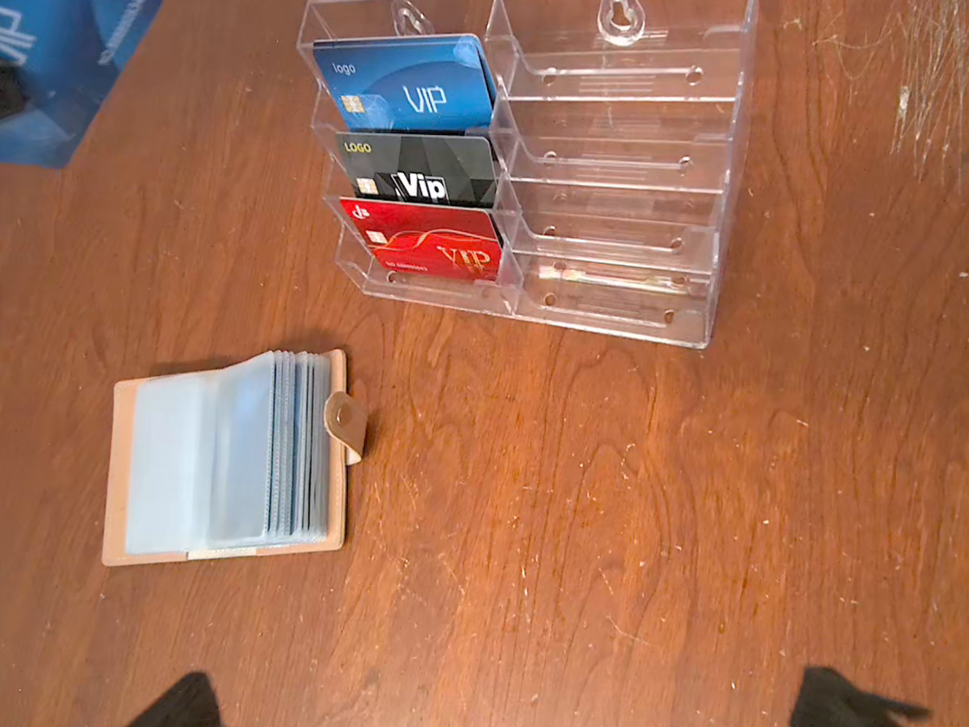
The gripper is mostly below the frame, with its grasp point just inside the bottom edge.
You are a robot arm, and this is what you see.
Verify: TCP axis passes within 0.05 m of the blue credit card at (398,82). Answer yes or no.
no

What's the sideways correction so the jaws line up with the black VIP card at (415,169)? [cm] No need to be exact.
It comes to 5 cm to the left.

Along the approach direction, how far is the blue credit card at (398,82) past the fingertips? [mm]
I'd say 238 mm.

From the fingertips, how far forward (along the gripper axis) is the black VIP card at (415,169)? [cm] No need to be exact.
The black VIP card at (415,169) is 23 cm ahead.

